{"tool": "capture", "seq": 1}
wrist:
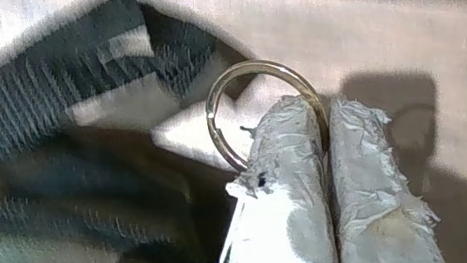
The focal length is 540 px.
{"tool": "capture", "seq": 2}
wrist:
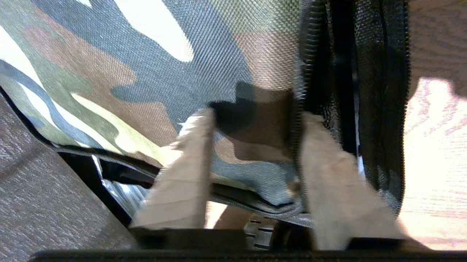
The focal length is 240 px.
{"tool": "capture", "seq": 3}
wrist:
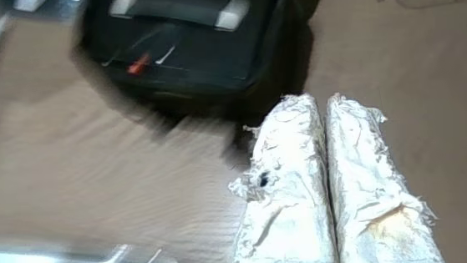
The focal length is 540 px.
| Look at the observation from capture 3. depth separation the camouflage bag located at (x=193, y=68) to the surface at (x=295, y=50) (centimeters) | 14 |
